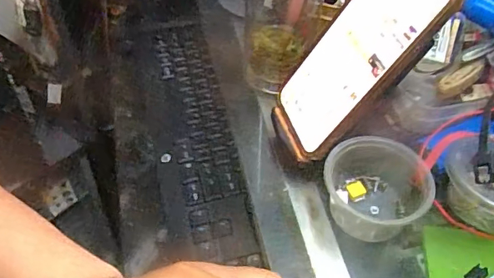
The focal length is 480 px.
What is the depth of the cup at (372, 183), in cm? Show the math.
Endpoints: (325, 187), (435, 187)
Real size ≈ 8.4 cm
Apparent size = 435 - 325 = 110 px
Distance from the camera = focal length × real size / apparent size = 480 × 8.4 / 110 = 36.7 cm
